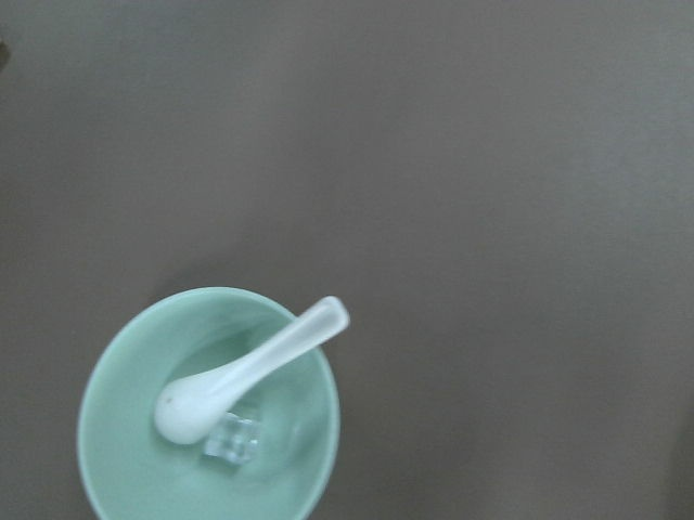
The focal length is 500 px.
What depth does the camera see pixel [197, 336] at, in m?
approx. 0.281 m
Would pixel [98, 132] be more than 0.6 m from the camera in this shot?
no
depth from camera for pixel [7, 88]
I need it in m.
approx. 0.383 m
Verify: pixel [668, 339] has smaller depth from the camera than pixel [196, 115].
yes
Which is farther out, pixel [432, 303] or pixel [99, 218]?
pixel [99, 218]
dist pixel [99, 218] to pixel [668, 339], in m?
approx. 0.360 m
